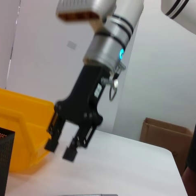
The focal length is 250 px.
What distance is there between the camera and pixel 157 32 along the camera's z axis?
2.655 meters

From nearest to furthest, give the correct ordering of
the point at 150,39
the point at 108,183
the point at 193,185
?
the point at 108,183 < the point at 193,185 < the point at 150,39

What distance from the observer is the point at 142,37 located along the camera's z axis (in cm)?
267.4

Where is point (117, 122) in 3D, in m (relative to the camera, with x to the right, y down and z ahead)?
(0.229, 0.281, 2.863)

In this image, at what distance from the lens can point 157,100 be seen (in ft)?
9.172

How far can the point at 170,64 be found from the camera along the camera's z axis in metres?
2.717

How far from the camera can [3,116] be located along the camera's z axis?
0.436 m

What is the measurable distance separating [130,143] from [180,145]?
6.049 feet

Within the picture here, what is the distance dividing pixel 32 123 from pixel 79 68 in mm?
331

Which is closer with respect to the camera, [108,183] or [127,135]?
[108,183]

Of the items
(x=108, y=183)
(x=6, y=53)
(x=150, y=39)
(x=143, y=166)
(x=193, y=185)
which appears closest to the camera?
(x=108, y=183)

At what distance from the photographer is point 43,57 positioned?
2.778ft

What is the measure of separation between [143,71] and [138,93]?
0.812 ft

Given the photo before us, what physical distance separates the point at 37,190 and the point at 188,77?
8.483ft

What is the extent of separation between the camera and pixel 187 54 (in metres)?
2.690

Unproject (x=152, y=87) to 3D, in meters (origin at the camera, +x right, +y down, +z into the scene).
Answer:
(0.609, -0.112, 2.771)

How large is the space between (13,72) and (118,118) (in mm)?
2086

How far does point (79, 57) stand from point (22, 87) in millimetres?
222

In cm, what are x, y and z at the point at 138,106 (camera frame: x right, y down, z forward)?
(46.1, 9.1, 281.4)

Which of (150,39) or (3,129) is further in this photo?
(150,39)

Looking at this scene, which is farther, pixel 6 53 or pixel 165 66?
pixel 165 66

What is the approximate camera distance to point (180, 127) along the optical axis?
9.254 ft

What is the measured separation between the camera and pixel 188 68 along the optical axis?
2.720m
